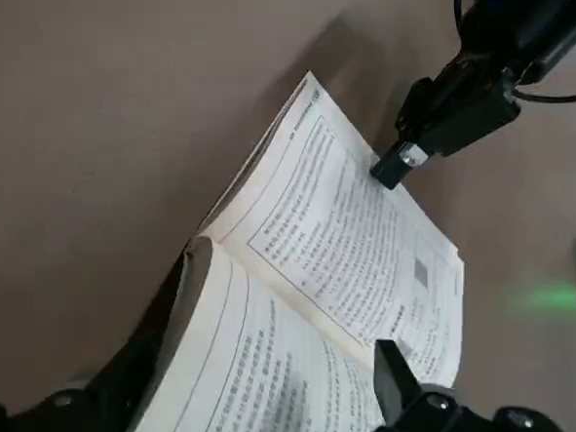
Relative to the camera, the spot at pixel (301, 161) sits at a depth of 0.26 m.
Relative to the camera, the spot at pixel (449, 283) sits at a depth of 0.35 m.
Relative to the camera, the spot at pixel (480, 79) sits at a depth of 0.26 m.
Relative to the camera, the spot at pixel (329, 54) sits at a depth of 0.32 m.
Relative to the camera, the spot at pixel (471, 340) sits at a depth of 0.38 m.
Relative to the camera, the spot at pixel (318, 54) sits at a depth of 0.31 m.
